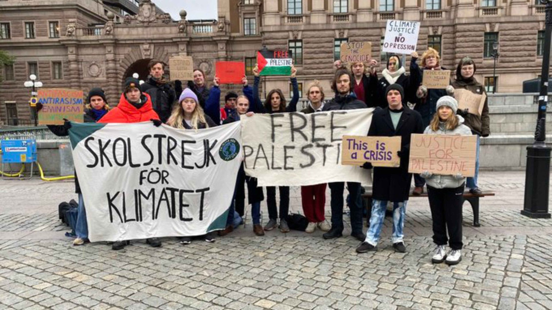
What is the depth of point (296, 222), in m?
6.230
